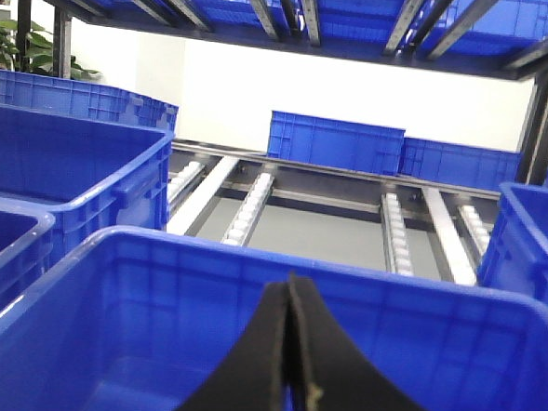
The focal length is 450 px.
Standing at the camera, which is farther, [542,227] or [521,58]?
[521,58]

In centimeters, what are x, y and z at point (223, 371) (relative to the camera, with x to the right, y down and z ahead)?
(-0.8, 2.8, 7.7)

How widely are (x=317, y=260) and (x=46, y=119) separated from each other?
55.1cm

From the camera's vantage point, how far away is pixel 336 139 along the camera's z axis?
126.8 centimetres

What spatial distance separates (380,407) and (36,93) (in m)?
1.742

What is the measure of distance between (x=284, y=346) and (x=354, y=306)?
1.154ft

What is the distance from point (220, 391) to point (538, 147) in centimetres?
166.9

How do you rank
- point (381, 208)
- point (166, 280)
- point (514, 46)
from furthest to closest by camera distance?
point (514, 46)
point (381, 208)
point (166, 280)

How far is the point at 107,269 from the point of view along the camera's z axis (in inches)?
17.38

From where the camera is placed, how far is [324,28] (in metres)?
1.528

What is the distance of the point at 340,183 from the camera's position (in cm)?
100.7

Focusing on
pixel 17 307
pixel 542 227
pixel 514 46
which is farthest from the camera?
pixel 514 46

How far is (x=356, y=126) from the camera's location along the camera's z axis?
1253 mm

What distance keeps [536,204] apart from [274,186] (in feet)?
1.751

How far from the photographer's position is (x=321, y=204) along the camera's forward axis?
3.284ft

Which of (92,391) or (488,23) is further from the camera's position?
(488,23)

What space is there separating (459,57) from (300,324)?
5.668ft

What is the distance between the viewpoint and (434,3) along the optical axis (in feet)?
3.786

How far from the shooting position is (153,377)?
480 mm

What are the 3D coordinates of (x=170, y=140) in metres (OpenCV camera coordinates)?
(-0.155, -0.098, 0.689)

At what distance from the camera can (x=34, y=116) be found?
746mm

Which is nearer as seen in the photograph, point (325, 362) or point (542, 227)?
point (325, 362)

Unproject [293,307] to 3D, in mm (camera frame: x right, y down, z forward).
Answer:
(4, 22, 98)
